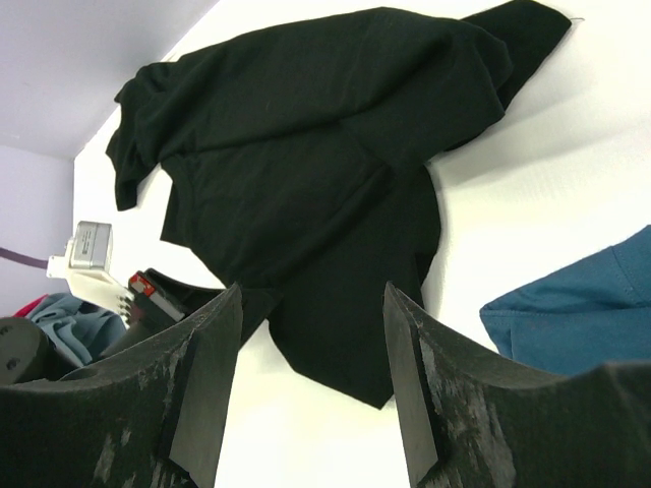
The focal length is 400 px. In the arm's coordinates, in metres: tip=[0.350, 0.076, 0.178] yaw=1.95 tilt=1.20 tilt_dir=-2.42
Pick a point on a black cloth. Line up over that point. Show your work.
Black cloth: at (286, 131)
Going straight down, the gripper lands at: (473, 309)
Offset right in the image: about -0.159 m
Offset up in the image: about 0.176 m
Image right, in the arm's axes = (cos(yaw), sin(yaw)) = (cos(1.95), sin(1.95)) = (-0.370, 0.929)
Image up, in the arm's axes = (-sin(yaw), cos(yaw)) = (-0.929, -0.370)
Move = offset right * image right + offset up * image up = -0.159 * (-0.370, 0.929) + 0.176 * (-0.929, -0.370) = (-0.105, -0.213) m
Target = tip + move = (0.350, 0.076) + (-0.105, -0.213) = (0.245, -0.137) m
Distance to move = sqrt((-0.105)^2 + (-0.213)^2) = 0.237 m
Already lined up (within 0.02 m)? 0.237 >= 0.02, so no
